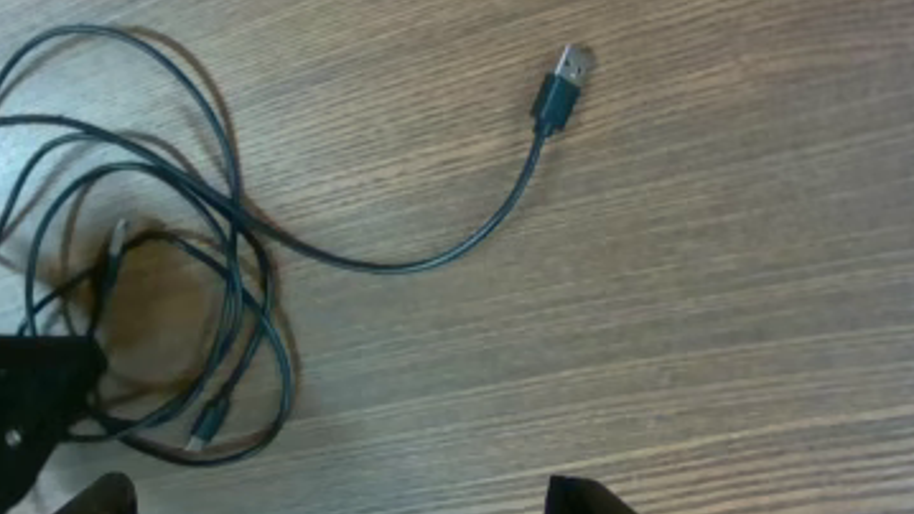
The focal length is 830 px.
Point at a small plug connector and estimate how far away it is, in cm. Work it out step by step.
Location: (561, 85)
Opposite edges: (540, 134), (581, 47)
Span in pixels = √((581 - 540)² + (134 - 47)²) = 96 px
Actual span ≈ 3.6 cm
Distance = focal length · actual span / span in pixels = 830 · 3.6 / 96 = 31.1 cm
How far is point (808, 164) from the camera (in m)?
0.289
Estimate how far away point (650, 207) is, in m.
0.305
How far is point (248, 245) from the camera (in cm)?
35.1
